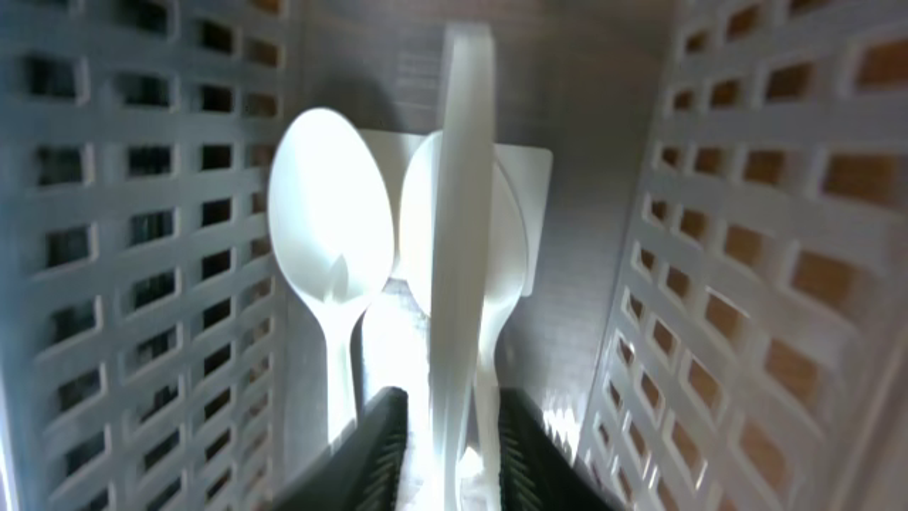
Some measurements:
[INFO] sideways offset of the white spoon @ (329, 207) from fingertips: 3.6 centimeters left.
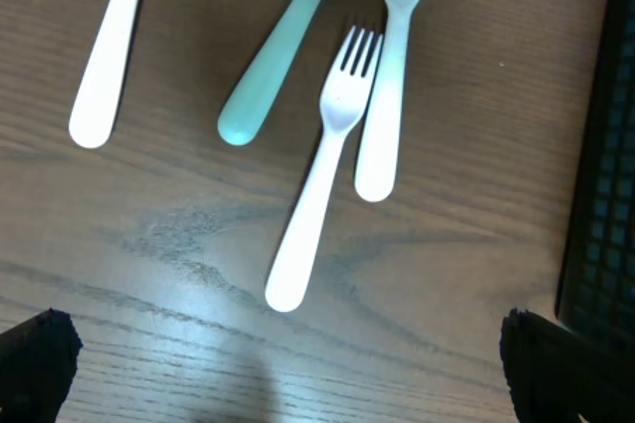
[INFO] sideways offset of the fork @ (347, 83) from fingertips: 3.5 centimeters right.
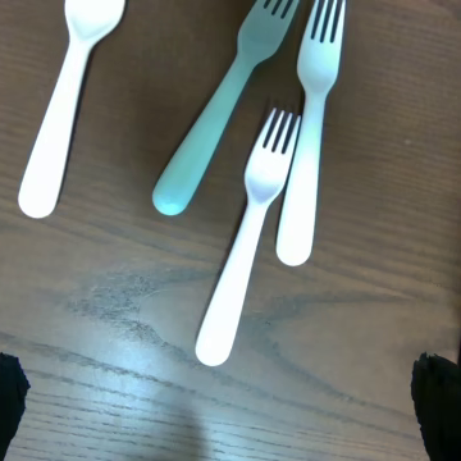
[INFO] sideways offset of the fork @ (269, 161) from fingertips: 3.4 centimeters right.
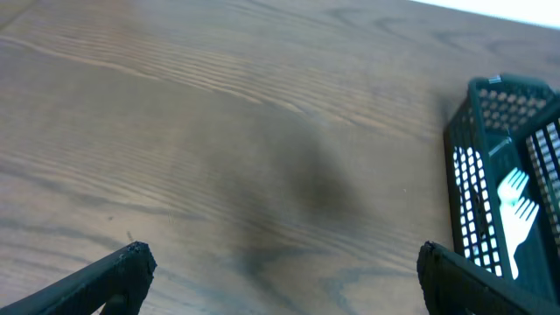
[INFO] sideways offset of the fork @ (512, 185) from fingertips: 29.3 centimeters right.
